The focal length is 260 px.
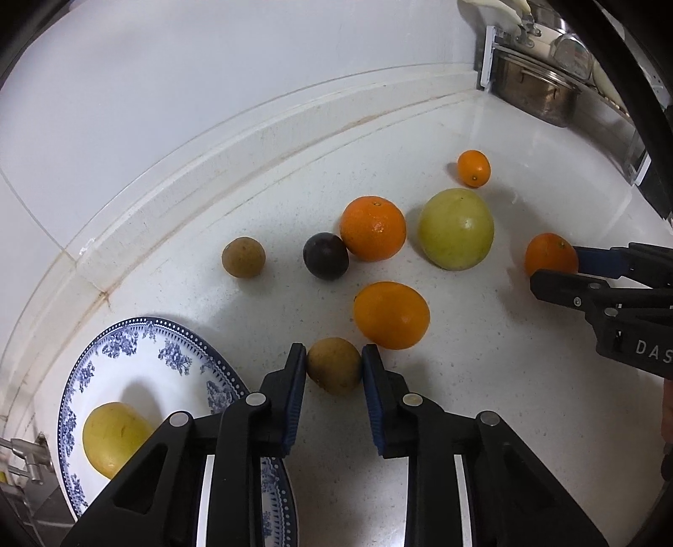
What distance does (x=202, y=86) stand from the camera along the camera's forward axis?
0.470 feet

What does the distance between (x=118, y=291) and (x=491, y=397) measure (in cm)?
29.2

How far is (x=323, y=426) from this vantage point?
0.371ft

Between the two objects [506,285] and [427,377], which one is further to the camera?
[506,285]

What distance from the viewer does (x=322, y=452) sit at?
106 mm

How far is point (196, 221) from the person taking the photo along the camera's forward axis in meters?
0.20

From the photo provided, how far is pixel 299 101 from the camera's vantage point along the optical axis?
0.691ft

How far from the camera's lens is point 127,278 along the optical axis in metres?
0.18

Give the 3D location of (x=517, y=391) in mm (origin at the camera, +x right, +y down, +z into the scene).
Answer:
(101, 58, 107)

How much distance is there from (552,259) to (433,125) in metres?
0.24

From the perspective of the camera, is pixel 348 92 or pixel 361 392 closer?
pixel 361 392

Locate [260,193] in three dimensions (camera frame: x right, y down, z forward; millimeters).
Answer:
(-64, -82, 212)

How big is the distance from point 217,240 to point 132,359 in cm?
11.2

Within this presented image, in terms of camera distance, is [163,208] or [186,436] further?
[163,208]

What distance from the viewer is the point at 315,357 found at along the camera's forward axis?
0.12 m

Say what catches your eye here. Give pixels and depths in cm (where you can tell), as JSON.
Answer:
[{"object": "dark purple fruit", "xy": [326, 255], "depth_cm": 14.1}, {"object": "yellow fruit", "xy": [113, 437]}, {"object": "big green fruit", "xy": [457, 227], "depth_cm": 12.3}, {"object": "steel pot", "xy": [534, 92]}, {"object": "small brown fruit", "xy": [334, 366], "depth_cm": 11.1}, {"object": "blue-and-white plate", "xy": [125, 337], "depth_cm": 13.6}]

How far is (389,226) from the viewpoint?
0.455ft

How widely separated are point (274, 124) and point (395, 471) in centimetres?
27.5
